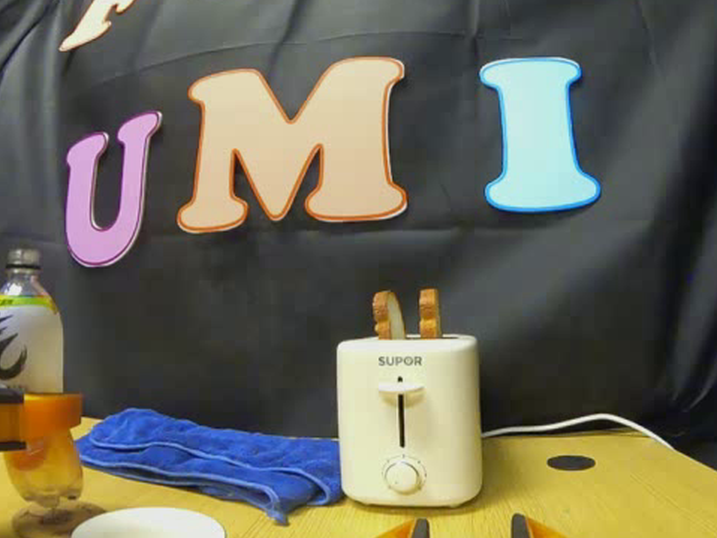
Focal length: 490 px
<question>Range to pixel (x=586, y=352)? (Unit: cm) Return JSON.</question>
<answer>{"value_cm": 62.8}</answer>
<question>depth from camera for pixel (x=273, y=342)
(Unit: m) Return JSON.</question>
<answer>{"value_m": 0.779}</answer>
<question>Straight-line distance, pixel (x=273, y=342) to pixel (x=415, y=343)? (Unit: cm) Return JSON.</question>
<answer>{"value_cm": 41.0}</answer>
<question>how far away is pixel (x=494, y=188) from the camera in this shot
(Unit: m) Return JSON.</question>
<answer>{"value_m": 0.730}</answer>
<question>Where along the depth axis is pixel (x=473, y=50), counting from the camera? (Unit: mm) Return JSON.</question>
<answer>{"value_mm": 790}</answer>
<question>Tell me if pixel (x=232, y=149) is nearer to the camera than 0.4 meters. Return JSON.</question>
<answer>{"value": false}</answer>
